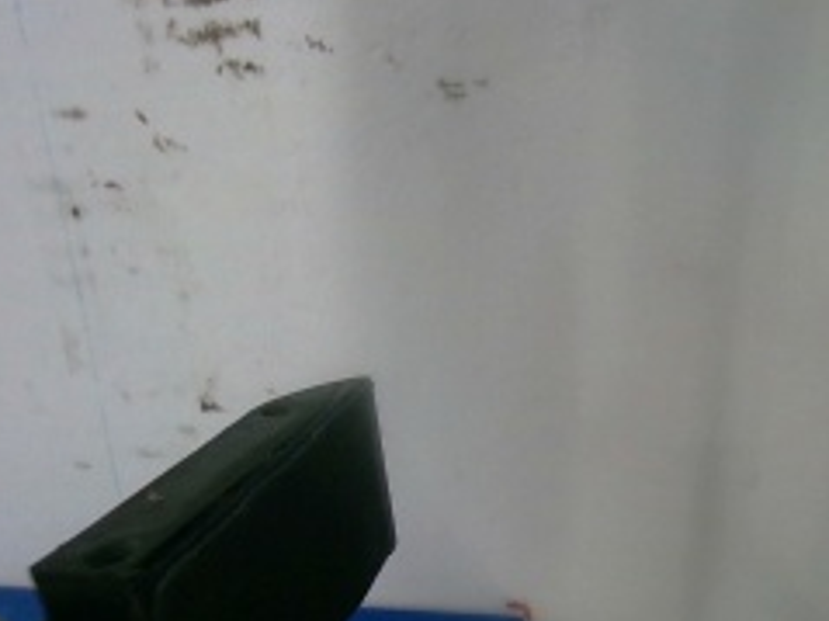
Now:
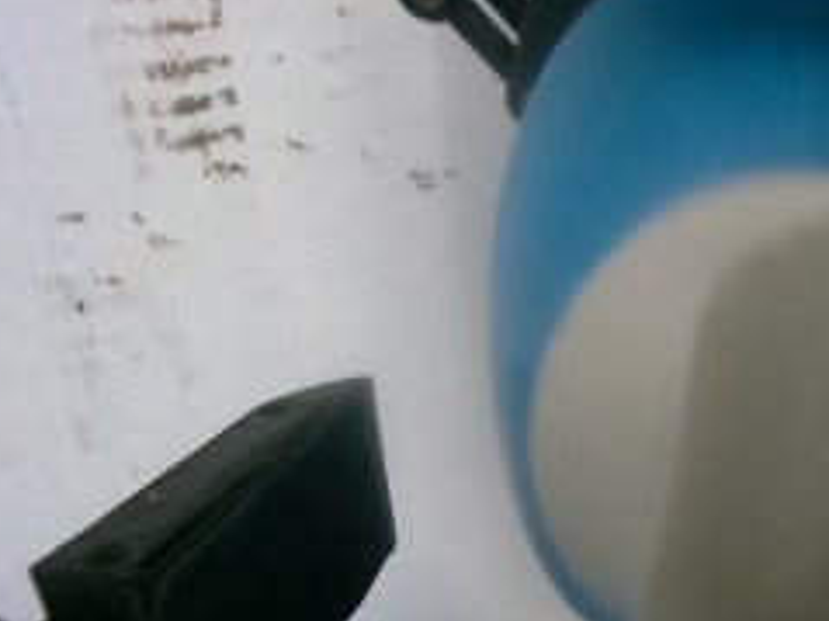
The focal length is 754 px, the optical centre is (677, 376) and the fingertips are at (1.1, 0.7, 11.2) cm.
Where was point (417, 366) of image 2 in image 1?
[431, 296]
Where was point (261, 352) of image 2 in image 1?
[268, 270]
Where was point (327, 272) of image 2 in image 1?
[343, 186]
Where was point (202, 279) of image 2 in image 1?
[208, 188]
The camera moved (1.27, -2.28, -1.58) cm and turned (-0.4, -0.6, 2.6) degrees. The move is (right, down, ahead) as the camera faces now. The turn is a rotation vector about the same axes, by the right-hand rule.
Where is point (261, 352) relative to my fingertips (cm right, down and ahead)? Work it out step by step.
In image 1: (268, 270)
Lens distortion: small
Without the rotation = (268, 270) rotated by (0.4, 0.6, -2.6) degrees = (273, 284)
Disparity in y = 284 − 352 = -68 px
Pixels from centre = 284 − 376 = -92 px
Depth = (focal length × move down − pixels from centre × move ahead) / disparity = (754 × (-2.28) − (-92) × (-1.58)) / (-68) = (-1719.12 − 145.36) / (-68) = -1864.48 / (-68) = 27.4 cm
Right of the camera = (x − centre x) × depth / focal length = (261 − 677) × 27.4 / 754 = -15.1 cm
Down from the camera = (y − centre y) × depth / focal length = (352 − 376) × 27.4 / 754 = -0.9 cm
From the fingertips = (right, down, depth) − fingertips = (-15.1, -0.9, 27.4) − (1.1, 0.7, 11.2) = (-16.2, -1.6, 16.2) cm
If I closed now, would that point be between the fingertips? no
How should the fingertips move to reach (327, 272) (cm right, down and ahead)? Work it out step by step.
In image 1: (343, 186)
Lens distortion: small
Without the rotation = (343, 186) rotated by (0.4, 0.6, -2.6) degrees = (343, 196)
Disparity in y = 196 − 272 = -76 px
Pixels from centre = 196 − 376 = -180 px
Depth = (focal length × move down − pixels from centre × move ahead) / disparity = (754 × (-2.28) − (-180) × (-1.58)) / (-76) = (-1719.12 − 284.4) / (-76) = -2003.52 / (-76) = 26.4 cm
Right of the camera = (x − centre x) × depth / focal length = (327 − 677) × 26.4 / 754 = -12.3 cm
Down from the camera = (y − centre y) × depth / focal length = (272 − 376) × 26.4 / 754 = -3.6 cm
From the fingertips = (right, down, depth) − fingertips = (-12.3, -3.6, 26.4) − (1.1, 0.7, 11.2) = (-13.4, -4.3, 15.2) cm
If I closed now, would that point be between the fingertips? no
